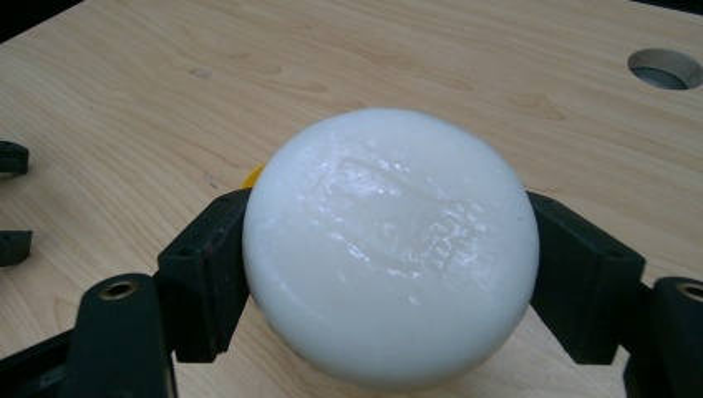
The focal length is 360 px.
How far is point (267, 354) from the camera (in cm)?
17.8
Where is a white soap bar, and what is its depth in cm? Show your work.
Pixel: (392, 244)
Endpoints: (244, 249), (538, 249)
Size in the image = 538 − 244 = 294 px
Actual size ≈ 6.3 cm
Depth = focal length × actual size ÷ size in the image = 360 × 6.3 ÷ 294 = 7.7 cm
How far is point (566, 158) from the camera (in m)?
0.230
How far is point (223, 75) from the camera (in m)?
0.310
